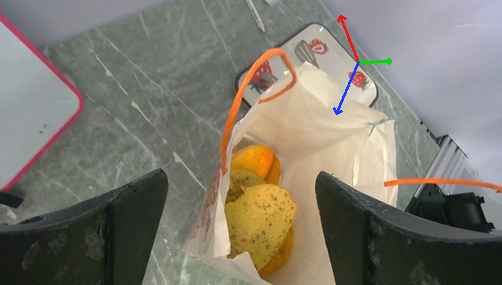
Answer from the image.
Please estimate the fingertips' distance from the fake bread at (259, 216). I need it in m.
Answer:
I estimate 0.173 m.
